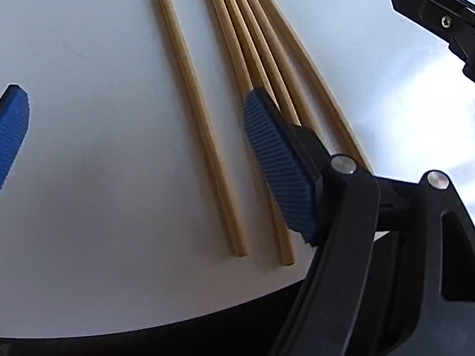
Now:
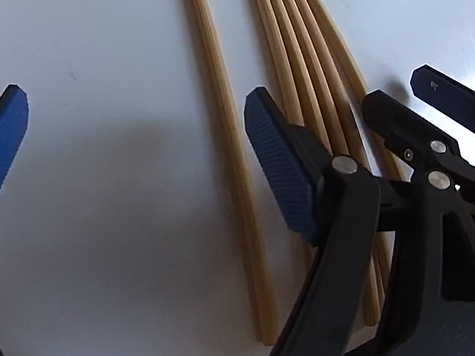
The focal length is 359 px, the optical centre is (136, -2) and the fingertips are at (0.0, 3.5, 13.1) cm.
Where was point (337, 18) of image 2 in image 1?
[280, 4]
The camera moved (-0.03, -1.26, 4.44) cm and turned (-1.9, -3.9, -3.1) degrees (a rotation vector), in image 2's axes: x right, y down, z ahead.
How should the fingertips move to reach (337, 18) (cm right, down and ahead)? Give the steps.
In image 1: (280, 4)
Lens distortion: too large to triangulate
Estimated depth ≈ 17.3 cm
Right of the camera ≈ 10.9 cm
Down from the camera ≈ 1.1 cm
Offset = (right, down, depth) - fingertips = (10.9, 1.1, 17.3) - (0.0, 3.5, 13.1) = (10.9, -2.4, 4.2) cm
Would the fingertips close on that exact spot? no
